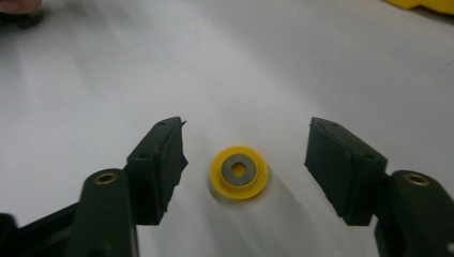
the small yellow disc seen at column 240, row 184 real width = 3 cm.
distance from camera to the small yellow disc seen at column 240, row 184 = 12 cm.
